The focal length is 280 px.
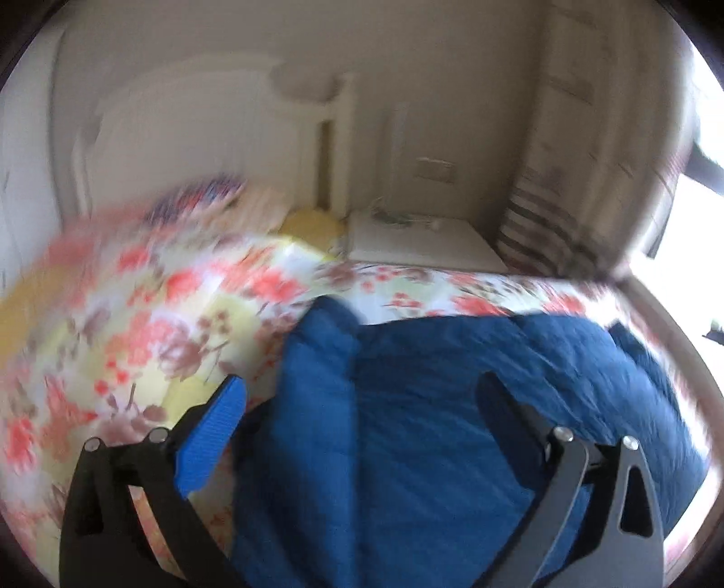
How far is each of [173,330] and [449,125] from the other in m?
1.094

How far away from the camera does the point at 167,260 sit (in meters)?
0.306

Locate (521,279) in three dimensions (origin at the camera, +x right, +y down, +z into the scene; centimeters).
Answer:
(29.8, -3.6, 45.6)

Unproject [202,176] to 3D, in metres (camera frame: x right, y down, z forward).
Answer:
(-0.639, -0.492, 0.915)

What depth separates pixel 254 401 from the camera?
0.234 metres

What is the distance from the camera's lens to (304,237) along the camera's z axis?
85.2cm

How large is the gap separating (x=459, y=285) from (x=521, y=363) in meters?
0.207

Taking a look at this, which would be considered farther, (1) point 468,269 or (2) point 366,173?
(2) point 366,173

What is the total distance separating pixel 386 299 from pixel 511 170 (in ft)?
3.359

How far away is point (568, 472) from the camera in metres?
0.046

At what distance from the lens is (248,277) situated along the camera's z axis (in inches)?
13.87

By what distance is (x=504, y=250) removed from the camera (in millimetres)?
901

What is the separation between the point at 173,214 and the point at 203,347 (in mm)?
632

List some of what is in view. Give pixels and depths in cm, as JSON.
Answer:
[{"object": "white nightstand", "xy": [421, 240], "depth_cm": 89.5}, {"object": "floral bedspread", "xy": [136, 326], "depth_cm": 21.8}, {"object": "white headboard", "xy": [204, 127], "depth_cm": 80.8}, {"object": "striped curtain", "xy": [543, 226], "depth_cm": 77.9}, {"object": "blue quilted jacket", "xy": [453, 407], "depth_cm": 20.3}]

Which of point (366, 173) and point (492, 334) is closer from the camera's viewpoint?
point (492, 334)

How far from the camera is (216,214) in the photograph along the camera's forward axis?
0.744m

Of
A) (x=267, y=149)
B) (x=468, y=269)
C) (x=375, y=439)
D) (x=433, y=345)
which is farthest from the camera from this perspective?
(x=267, y=149)

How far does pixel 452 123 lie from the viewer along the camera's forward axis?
2.897 feet
